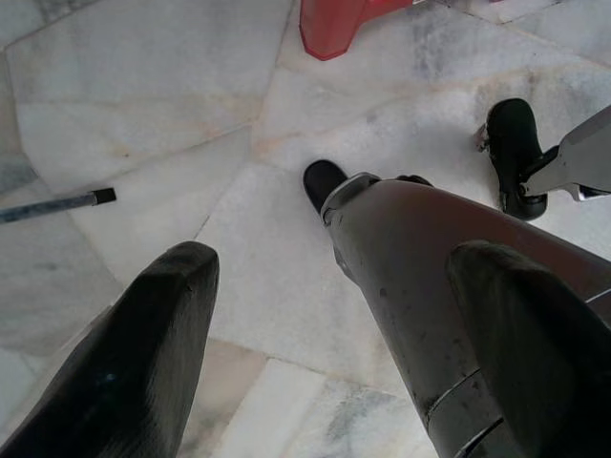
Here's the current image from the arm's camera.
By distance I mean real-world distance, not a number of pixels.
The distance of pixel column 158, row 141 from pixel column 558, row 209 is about 656 millimeters.
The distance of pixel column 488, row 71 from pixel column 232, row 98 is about 397 millimeters.
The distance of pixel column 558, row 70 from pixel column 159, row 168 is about 640 millimeters.
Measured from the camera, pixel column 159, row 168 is 604 millimeters away.
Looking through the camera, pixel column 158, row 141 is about 597 millimeters away.
